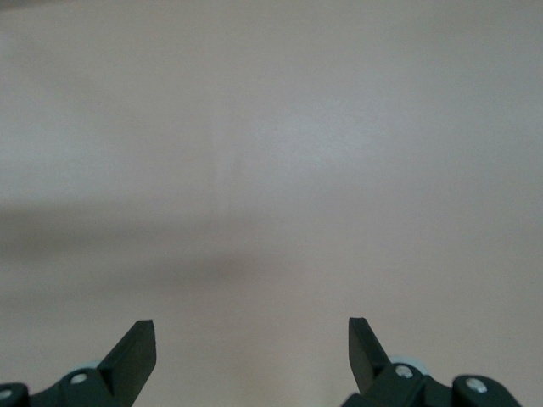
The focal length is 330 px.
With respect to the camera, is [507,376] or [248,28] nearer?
[248,28]

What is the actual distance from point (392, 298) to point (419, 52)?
48.1 centimetres

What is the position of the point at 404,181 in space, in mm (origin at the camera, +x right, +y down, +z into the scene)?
(255, -45, 640)

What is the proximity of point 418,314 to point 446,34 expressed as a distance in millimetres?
548

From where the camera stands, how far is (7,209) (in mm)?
649

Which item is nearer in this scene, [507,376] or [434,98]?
[434,98]

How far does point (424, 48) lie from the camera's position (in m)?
0.611

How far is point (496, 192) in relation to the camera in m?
0.640

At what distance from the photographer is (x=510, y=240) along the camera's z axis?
0.651 metres

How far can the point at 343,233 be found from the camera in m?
0.652

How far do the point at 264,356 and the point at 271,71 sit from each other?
1.874ft

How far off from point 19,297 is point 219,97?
22.75 inches

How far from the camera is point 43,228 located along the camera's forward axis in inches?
25.71

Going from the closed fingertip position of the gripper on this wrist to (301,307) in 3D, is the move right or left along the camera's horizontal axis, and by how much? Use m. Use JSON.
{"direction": "right", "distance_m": 0.068}

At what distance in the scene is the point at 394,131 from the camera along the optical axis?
629mm

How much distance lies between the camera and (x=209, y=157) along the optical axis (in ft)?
2.088

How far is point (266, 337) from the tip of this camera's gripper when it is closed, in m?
0.555

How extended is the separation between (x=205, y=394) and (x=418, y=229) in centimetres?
56.0

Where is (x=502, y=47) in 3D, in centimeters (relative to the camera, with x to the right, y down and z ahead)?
(43.0, -29.6, 61.0)

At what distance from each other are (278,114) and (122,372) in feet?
1.847

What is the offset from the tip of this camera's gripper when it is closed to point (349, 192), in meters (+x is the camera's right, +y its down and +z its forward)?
(0.160, -0.085, 0.479)

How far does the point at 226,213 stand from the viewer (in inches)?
25.53

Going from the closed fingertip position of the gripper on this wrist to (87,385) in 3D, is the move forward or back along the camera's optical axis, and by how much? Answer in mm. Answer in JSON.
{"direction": "back", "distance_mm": 63}

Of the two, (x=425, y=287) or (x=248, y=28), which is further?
(x=425, y=287)

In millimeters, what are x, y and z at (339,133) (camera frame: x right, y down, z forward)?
(127, -137, 630)
